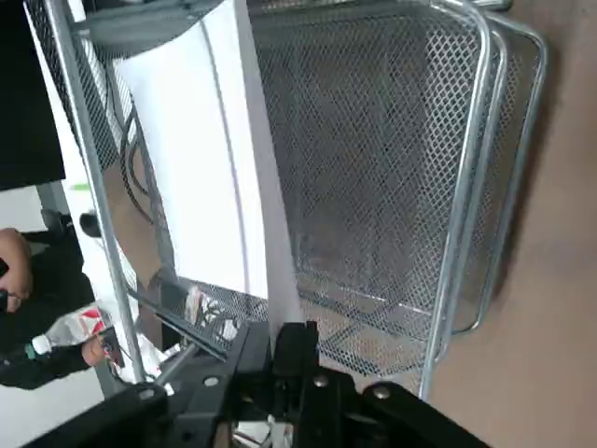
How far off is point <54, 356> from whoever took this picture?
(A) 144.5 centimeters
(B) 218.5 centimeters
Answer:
A
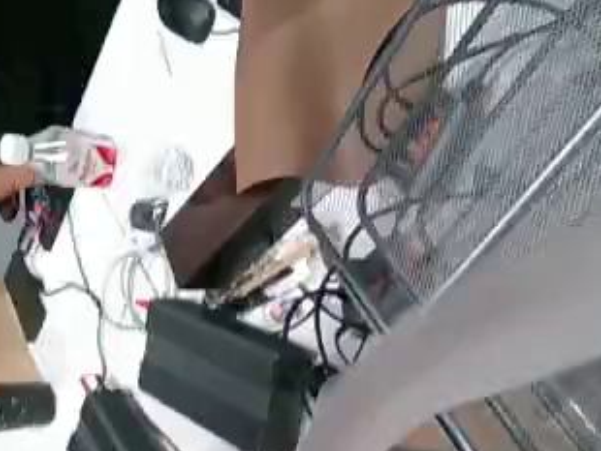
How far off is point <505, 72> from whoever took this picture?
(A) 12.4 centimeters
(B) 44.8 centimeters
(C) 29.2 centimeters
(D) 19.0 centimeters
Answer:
B
